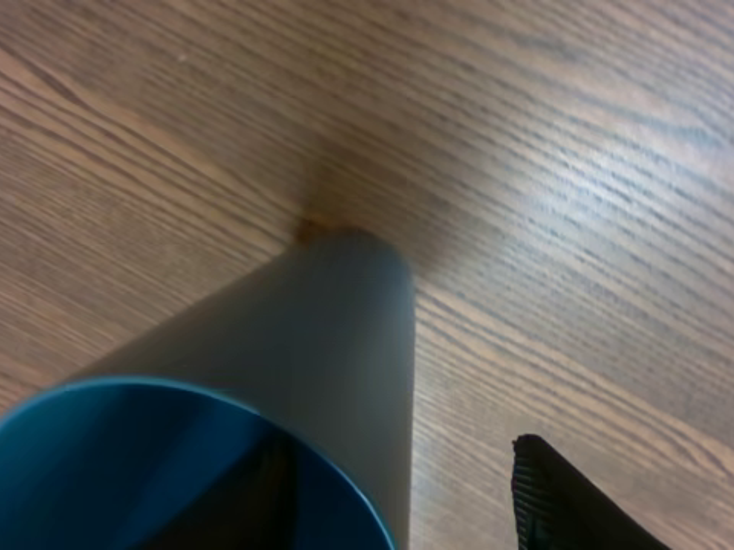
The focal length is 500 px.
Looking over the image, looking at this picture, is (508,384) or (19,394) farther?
(19,394)

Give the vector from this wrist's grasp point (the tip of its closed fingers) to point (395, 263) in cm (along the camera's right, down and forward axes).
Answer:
(0.7, -3.9, 14.1)

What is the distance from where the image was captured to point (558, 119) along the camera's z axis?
21.4 cm

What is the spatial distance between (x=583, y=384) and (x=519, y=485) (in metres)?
0.180

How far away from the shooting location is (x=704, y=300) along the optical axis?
0.224m

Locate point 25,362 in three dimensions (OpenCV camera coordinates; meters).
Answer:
(-0.196, 0.051, 0.301)

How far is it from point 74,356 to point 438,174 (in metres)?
0.228

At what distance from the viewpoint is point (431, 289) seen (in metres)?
0.247

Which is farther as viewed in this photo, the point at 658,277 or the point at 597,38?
the point at 658,277

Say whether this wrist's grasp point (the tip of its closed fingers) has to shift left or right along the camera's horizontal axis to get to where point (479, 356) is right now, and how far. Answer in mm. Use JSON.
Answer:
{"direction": "right", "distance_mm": 51}

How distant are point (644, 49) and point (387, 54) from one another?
0.110 meters

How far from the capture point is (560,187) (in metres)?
0.221

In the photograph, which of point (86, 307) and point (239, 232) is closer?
point (239, 232)

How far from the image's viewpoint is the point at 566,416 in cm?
25.4

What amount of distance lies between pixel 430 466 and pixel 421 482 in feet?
0.039

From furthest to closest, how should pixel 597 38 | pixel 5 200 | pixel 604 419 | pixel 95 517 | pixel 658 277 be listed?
pixel 5 200 > pixel 604 419 > pixel 658 277 > pixel 597 38 > pixel 95 517

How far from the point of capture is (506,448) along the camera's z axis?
0.871 ft

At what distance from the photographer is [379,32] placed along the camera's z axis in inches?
8.52

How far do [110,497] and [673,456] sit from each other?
0.260 m

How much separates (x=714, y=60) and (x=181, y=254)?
0.263 m

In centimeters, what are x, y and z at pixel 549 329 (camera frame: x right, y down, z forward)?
(9.2, 2.7, 24.2)

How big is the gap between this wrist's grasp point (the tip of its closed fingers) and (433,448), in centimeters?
19.1

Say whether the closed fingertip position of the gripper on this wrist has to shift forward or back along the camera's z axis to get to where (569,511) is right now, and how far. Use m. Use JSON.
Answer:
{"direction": "back", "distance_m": 0.032}

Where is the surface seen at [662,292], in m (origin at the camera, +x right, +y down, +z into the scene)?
(0.142, 0.008, 0.227)

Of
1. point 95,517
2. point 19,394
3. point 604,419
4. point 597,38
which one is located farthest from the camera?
point 19,394

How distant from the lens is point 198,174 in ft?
0.818

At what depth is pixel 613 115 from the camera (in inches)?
8.22
